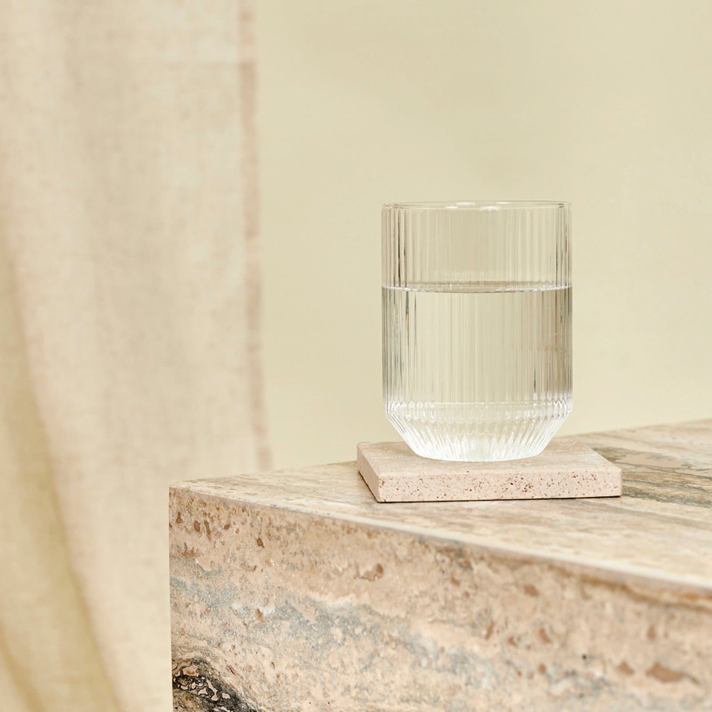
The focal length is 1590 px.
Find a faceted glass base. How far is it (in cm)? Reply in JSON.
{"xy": [478, 429], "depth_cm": 66.9}
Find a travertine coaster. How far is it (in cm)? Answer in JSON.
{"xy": [486, 476], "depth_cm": 66.4}
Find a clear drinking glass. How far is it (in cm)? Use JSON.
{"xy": [476, 327], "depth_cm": 66.6}
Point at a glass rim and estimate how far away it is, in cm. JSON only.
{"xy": [479, 204], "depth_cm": 67.2}
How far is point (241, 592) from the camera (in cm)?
66.8
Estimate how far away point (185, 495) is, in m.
0.69
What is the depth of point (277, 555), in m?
0.65
